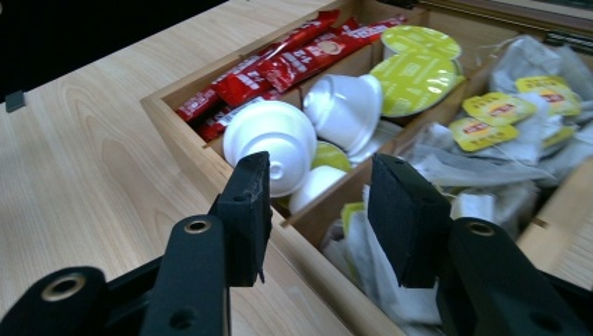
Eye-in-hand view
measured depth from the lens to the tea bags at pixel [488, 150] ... 6 in
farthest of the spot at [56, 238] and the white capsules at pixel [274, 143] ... the spot at [56, 238]
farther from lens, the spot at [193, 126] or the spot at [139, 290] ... the spot at [193, 126]
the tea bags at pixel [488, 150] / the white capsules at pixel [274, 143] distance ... 4 in
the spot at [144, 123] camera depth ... 12 in
